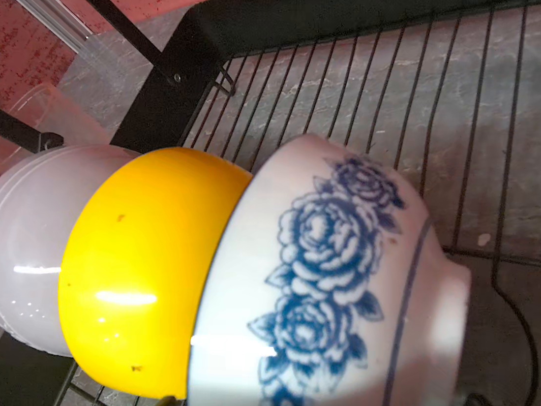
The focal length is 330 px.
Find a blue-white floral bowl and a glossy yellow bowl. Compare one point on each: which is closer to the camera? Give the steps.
Blue-white floral bowl: at (325, 354), depth ≈ 7.2 cm
Glossy yellow bowl: at (151, 223), depth ≈ 11.7 cm
Comparison: 7.2 < 11.7
Closer: blue-white floral bowl
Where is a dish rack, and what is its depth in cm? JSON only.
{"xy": [351, 50], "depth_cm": 25.5}
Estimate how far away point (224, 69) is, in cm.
30.3
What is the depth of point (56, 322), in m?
0.15
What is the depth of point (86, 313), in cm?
11.5
